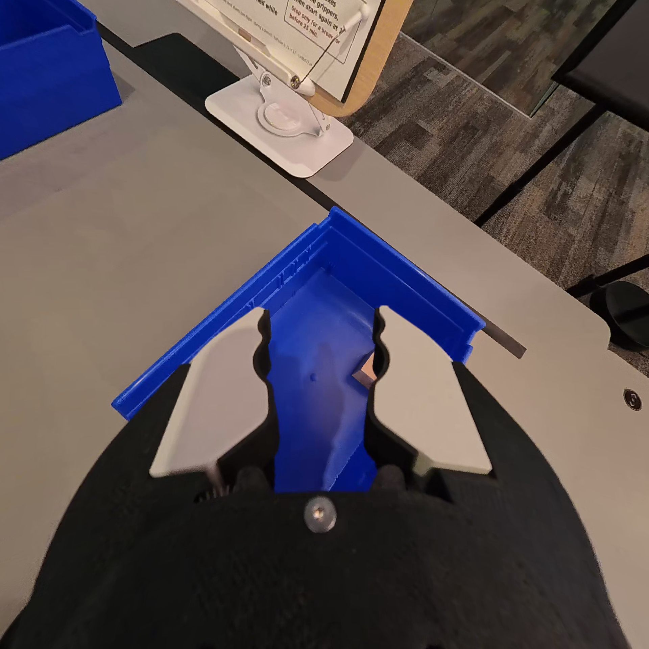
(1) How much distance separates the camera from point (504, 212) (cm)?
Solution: 158.8 centimeters
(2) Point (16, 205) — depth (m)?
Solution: 0.340 meters
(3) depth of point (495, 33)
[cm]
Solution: 240.6 centimeters
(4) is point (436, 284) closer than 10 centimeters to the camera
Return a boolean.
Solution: false
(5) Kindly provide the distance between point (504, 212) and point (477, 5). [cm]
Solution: 254.2 centimeters
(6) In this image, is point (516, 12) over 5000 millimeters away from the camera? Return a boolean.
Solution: false
